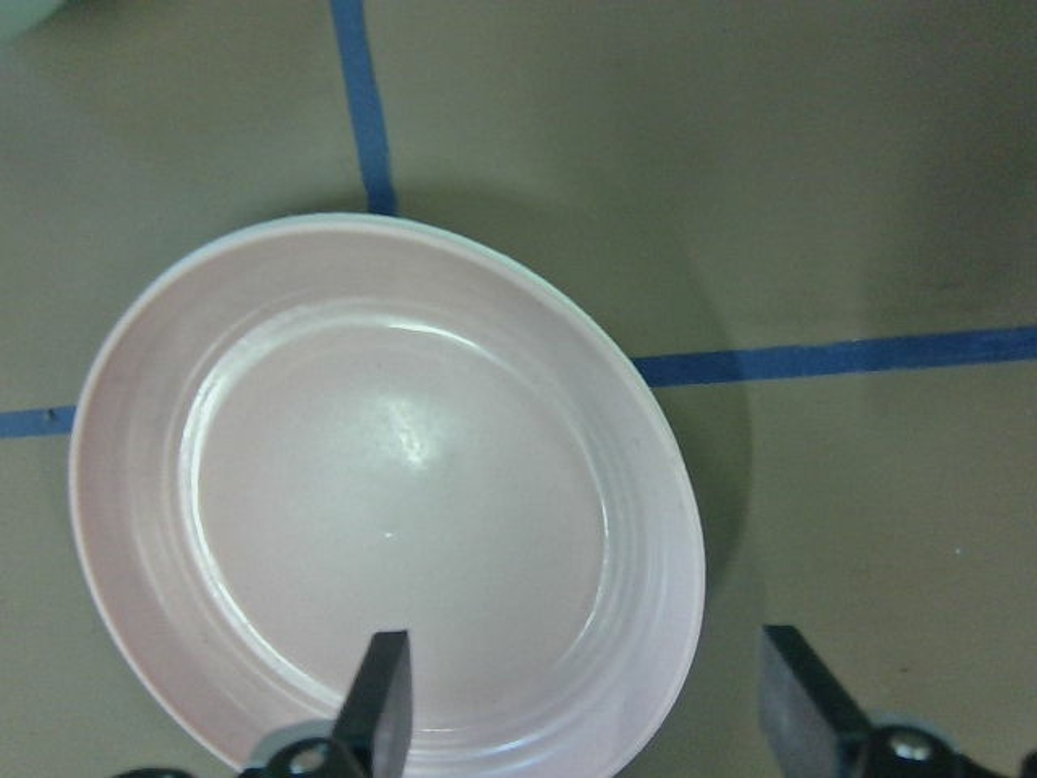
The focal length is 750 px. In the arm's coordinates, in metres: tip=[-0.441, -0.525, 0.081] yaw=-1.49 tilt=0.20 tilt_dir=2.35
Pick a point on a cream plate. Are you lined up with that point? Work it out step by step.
Cream plate: at (350, 430)
Spot straight below the gripper: (602, 513)
Error right in the image: about -0.082 m
Error up in the image: about 0.024 m
Image right, in the arm's axes = (cos(yaw), sin(yaw)) = (cos(-1.49), sin(-1.49)) = (0.081, -0.997)
Image up, in the arm's axes = (-sin(yaw), cos(yaw)) = (0.997, 0.081)
Move = error right * image right + error up * image up = -0.082 * (0.081, -0.997) + 0.024 * (0.997, 0.081) = (0.017, 0.084) m
New position = tip + move = (-0.441, -0.525) + (0.017, 0.084) = (-0.424, -0.441) m
Distance to move = sqrt(0.017^2 + 0.084^2) = 0.086 m
Lined up (within 0.02 m)? 0.086 >= 0.02, so no
